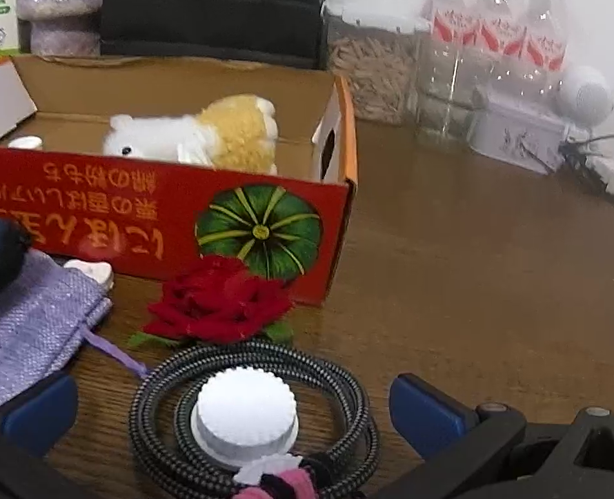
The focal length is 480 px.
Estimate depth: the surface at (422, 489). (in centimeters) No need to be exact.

6 centimeters

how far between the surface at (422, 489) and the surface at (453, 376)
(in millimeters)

169 millimeters

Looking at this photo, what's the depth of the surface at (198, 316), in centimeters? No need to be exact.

19 centimeters

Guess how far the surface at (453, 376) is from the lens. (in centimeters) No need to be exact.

22 centimeters

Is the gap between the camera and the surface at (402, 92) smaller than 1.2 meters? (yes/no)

yes

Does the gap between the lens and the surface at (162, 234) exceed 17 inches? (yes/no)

no

